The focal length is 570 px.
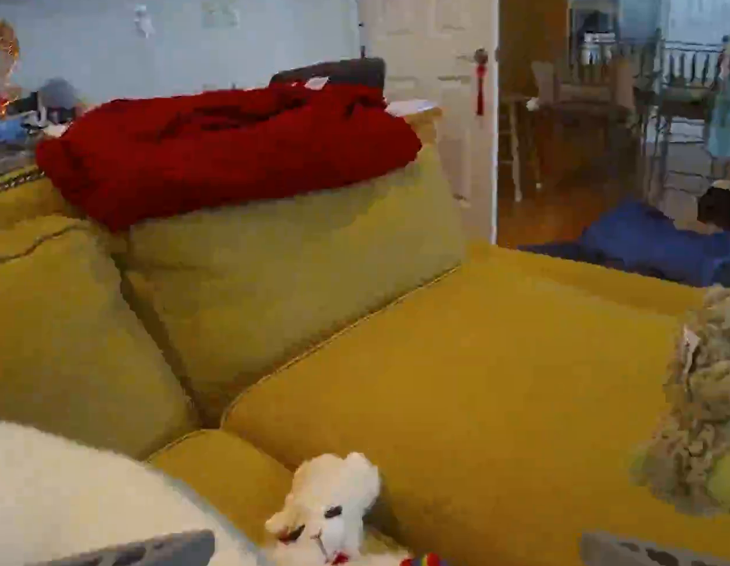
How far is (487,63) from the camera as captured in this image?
2.607 m

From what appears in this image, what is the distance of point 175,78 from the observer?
223.4 cm

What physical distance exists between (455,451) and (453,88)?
8.120 feet

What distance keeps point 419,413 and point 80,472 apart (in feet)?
1.324

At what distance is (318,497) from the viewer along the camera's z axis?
0.415 m

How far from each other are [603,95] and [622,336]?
289.4cm

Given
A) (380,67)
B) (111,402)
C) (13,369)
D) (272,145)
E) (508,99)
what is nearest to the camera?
(13,369)

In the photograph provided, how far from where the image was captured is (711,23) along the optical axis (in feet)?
14.543

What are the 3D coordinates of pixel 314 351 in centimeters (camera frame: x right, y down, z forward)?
(-6.7, 8.7, 75.3)

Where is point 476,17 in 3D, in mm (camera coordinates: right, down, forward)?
(486, -1187, 2563)

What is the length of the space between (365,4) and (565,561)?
2.917 m

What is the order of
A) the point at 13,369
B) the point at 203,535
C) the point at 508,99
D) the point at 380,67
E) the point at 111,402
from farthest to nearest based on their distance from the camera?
the point at 508,99, the point at 380,67, the point at 111,402, the point at 13,369, the point at 203,535

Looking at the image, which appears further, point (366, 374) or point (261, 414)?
point (366, 374)

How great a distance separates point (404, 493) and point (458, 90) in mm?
2516

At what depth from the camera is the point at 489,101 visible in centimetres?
267.9

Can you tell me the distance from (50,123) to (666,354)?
184.6 centimetres

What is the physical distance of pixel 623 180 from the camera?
388.3 centimetres

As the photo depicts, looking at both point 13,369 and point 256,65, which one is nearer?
point 13,369

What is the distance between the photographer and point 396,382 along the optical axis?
667mm

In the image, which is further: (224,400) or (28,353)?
(224,400)

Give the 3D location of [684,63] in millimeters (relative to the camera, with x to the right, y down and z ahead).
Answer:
(1949, -1400, 3392)

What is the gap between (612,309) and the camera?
804 millimetres

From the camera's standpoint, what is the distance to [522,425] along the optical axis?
1.874 ft
